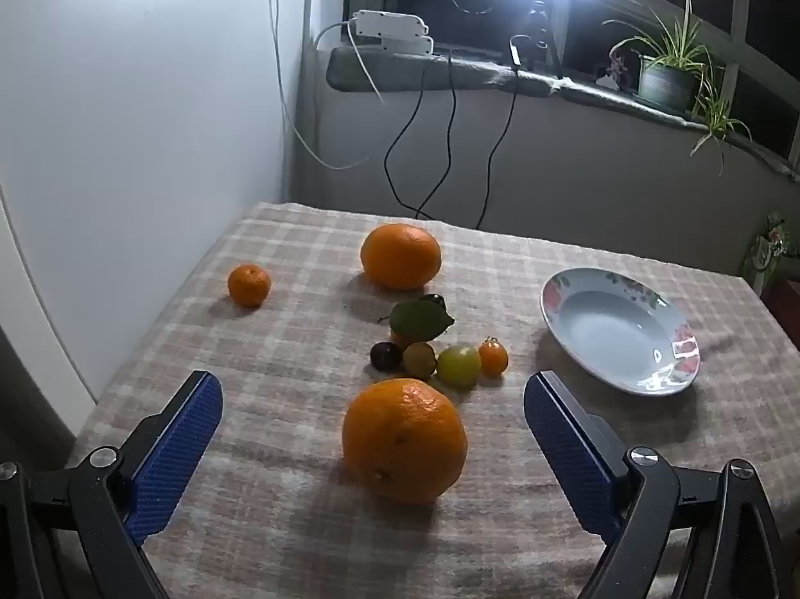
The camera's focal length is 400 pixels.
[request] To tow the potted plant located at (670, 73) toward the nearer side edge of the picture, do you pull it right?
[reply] Yes.
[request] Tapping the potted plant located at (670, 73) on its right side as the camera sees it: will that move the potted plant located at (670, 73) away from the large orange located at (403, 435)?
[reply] No.
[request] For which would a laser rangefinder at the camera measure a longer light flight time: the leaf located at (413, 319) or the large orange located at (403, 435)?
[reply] The leaf.
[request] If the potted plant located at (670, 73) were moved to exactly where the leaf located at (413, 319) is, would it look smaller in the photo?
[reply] No.
